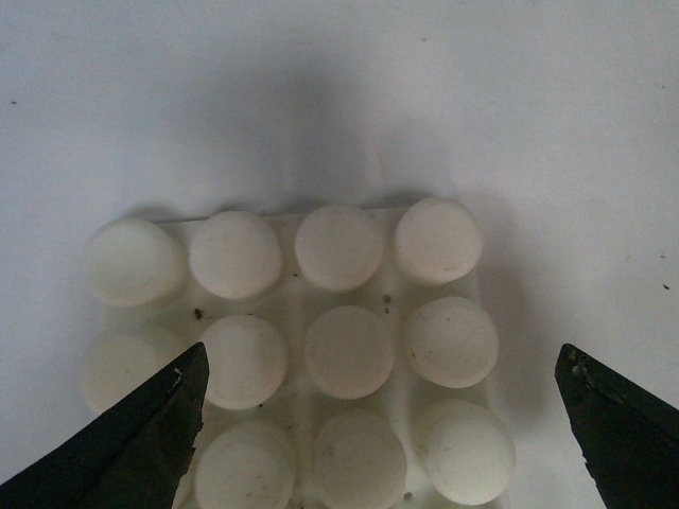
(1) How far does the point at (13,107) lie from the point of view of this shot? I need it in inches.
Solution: 6.6 in
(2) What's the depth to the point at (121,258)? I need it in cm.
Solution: 13.2 cm
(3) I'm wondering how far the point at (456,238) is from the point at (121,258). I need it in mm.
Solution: 105 mm
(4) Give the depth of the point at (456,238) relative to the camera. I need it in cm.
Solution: 13.2 cm
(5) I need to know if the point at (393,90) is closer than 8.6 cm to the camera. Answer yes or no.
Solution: no
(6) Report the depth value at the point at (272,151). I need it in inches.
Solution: 6.5 in
